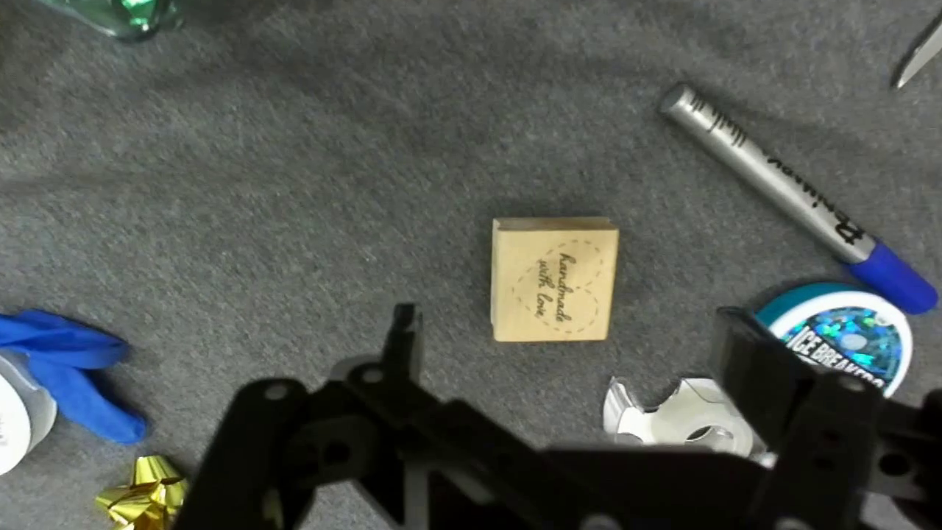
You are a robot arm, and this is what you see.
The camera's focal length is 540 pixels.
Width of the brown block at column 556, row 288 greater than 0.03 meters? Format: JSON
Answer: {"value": true}
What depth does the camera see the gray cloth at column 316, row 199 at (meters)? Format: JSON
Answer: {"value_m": 0.237}
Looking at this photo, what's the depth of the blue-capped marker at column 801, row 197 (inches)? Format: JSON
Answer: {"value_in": 9.1}
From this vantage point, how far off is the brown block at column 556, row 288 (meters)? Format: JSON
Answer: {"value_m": 0.229}
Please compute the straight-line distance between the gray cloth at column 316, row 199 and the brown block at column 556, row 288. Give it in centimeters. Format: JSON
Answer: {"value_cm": 11.1}
